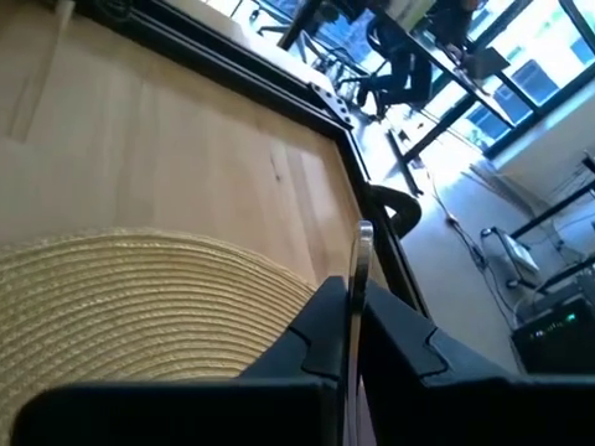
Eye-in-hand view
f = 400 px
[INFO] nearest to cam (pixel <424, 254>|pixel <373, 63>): Pixel <424, 254>.
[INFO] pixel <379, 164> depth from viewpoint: 288 cm.
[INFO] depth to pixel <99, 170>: 26 cm.
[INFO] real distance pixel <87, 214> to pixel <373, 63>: 339 cm.
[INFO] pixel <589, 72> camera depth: 414 cm.
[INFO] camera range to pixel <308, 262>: 33 cm.
